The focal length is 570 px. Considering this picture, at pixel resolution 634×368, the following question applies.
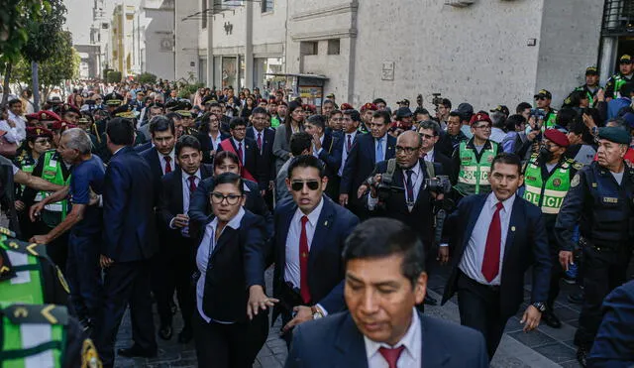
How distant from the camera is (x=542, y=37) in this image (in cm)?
1230

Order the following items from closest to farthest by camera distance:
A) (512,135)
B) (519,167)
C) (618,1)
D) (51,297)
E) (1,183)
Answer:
(51,297) < (1,183) < (519,167) < (512,135) < (618,1)

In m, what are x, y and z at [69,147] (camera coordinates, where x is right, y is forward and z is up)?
(-2.16, 5.00, 0.32)

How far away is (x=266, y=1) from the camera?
30.8 metres

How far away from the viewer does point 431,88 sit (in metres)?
16.3

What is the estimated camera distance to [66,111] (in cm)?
950

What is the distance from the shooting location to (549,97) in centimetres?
1105

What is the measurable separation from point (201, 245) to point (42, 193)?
3.03m

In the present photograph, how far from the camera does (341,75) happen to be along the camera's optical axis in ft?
72.1

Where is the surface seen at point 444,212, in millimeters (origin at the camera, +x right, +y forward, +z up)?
(1232, 5539, -278)

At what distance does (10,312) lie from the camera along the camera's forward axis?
196cm

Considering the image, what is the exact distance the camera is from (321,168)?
157 inches

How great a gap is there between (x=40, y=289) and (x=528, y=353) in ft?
14.8

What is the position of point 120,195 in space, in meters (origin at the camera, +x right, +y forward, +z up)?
(-1.62, 4.71, -0.10)

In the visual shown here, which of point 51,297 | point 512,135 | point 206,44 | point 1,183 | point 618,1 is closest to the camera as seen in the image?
point 51,297

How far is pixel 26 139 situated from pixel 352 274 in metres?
6.37

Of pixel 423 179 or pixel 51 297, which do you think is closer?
pixel 51 297

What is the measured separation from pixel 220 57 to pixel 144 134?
31.7 metres

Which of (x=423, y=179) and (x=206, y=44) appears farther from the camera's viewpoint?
(x=206, y=44)

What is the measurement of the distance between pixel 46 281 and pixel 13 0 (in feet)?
4.30

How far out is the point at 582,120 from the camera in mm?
8148

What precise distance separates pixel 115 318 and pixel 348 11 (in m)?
18.0

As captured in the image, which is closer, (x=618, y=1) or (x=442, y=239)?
(x=442, y=239)
